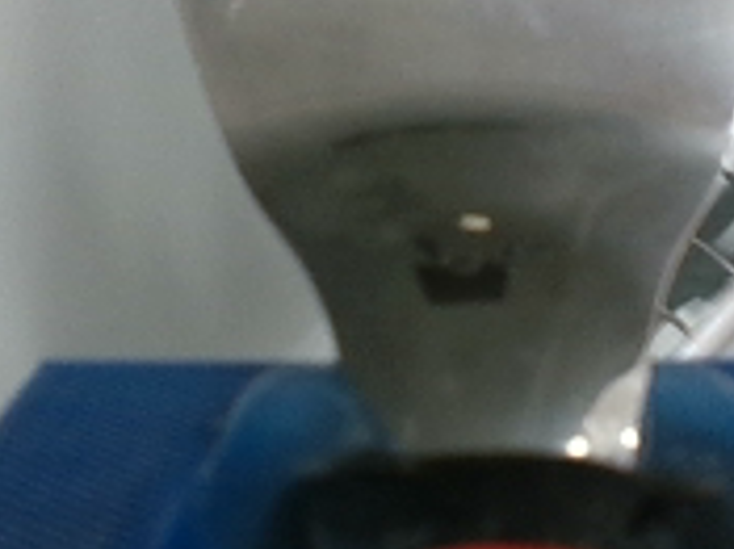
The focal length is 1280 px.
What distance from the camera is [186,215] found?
0.183 metres

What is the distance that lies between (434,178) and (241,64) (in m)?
0.017

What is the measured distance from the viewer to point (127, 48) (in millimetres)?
191

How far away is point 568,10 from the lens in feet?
0.304

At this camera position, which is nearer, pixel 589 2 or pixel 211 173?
pixel 589 2

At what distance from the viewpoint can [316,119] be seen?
9.4 cm

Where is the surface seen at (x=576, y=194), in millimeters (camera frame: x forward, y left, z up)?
(93, -15, 6)

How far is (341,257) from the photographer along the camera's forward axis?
3.71 inches

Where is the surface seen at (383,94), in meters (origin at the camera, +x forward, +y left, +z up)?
(0.093, -0.001, 0.013)

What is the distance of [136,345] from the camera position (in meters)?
0.178

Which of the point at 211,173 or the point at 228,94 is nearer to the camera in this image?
the point at 228,94

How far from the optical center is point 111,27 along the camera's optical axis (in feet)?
0.629

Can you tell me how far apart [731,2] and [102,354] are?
0.110 metres

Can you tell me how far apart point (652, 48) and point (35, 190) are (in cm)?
11.5

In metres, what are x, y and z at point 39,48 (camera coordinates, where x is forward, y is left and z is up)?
(0.191, 0.049, 0.034)

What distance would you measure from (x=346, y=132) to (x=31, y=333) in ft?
0.323

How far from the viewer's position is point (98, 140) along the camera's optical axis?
0.612 feet

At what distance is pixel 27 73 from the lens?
19.0 centimetres
